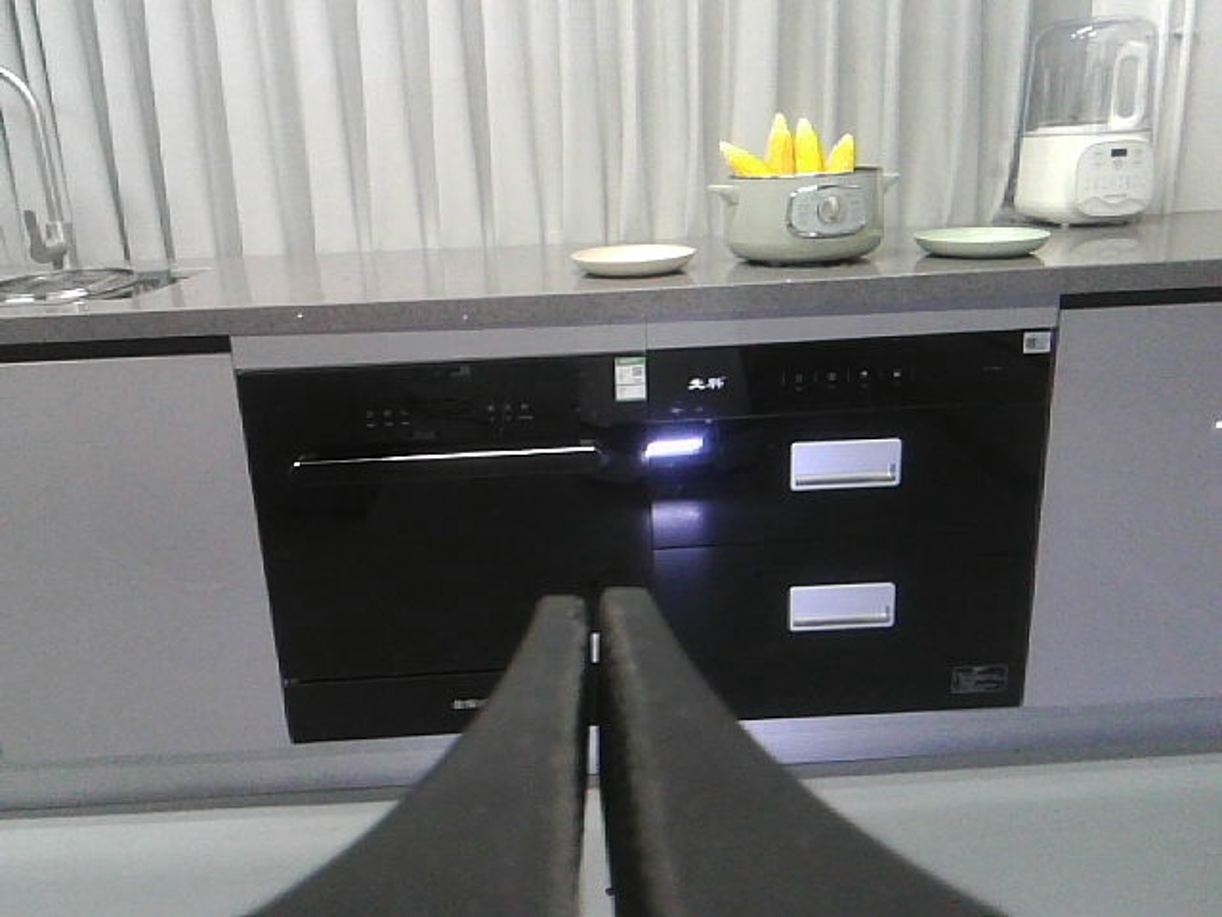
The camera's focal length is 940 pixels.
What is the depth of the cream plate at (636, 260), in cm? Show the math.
Physical size ≈ 18.1 cm
Endpoints: (571, 260), (690, 260)
Apparent size = 690 - 571 = 119 px
Distance = focal length × physical size / apparent size = 940 × 18.1 / 119 = 143.0 cm
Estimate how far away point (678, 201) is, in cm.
190.8
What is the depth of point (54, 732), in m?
1.483
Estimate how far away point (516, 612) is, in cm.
145.5
